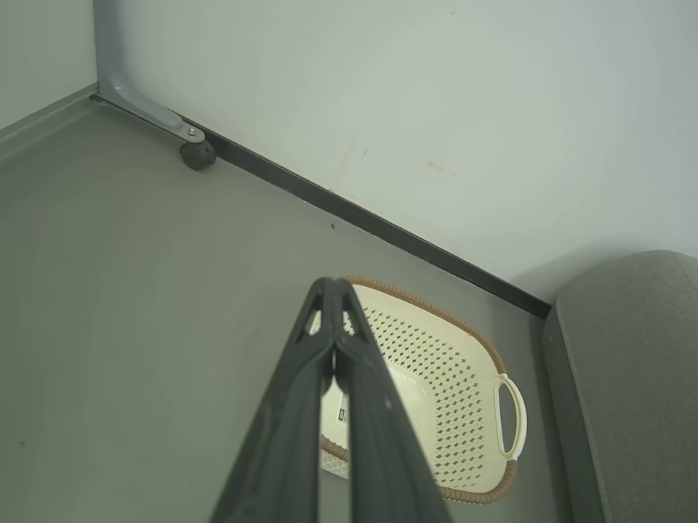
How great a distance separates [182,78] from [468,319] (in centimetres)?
75.4

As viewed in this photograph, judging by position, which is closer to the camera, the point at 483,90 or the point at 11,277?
the point at 11,277

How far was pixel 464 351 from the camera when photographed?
0.556m

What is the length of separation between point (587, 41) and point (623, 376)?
1.652ft

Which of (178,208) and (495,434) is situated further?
(178,208)

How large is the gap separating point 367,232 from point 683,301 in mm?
553

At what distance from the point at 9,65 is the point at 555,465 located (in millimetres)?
1091

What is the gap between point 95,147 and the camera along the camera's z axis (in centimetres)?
63.1

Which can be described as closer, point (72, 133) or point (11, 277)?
point (11, 277)

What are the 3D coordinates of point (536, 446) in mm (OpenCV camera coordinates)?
(350, 346, 652)

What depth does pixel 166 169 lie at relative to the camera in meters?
0.672

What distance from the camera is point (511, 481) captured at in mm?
403

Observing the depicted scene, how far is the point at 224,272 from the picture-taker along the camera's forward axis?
59.0cm

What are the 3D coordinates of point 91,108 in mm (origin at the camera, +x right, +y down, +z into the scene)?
(-515, -308, 677)

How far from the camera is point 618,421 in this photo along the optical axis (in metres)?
0.531

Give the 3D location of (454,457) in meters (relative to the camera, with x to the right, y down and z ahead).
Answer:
(0.152, 0.283, 0.499)

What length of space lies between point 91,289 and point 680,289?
2.950 feet

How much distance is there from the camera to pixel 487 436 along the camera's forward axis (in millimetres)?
477

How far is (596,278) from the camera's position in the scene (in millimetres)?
706

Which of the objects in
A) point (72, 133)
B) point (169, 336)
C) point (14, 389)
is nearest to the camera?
point (14, 389)

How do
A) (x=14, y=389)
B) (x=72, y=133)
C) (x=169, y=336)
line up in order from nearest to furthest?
(x=14, y=389) < (x=169, y=336) < (x=72, y=133)

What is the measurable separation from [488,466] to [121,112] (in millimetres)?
908

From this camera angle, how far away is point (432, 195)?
2.375 feet
